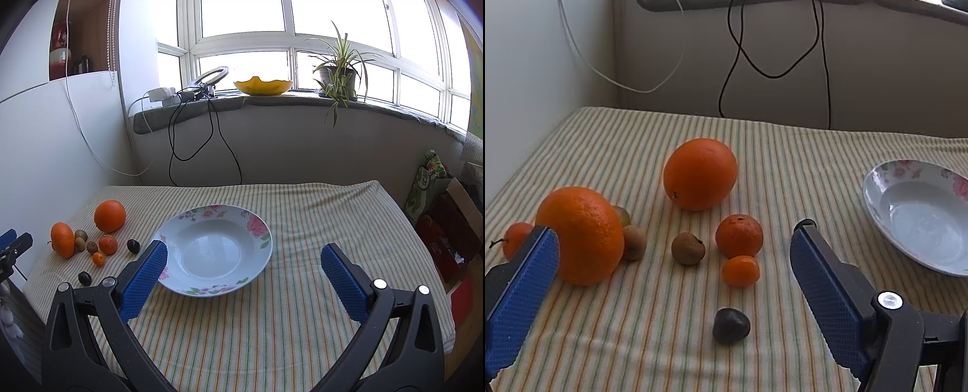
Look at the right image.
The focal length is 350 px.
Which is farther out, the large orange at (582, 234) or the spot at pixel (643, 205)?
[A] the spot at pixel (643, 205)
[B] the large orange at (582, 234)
[A]
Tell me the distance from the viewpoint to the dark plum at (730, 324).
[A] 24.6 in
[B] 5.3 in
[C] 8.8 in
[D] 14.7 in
[C]
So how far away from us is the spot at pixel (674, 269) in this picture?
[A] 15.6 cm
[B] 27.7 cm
[B]
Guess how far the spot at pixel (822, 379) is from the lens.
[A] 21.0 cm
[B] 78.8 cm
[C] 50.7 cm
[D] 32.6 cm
[A]
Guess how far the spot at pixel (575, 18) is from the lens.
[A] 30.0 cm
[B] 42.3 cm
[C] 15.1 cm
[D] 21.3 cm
[B]
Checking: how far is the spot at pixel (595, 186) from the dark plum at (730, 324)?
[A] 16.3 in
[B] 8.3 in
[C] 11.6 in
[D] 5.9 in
[B]
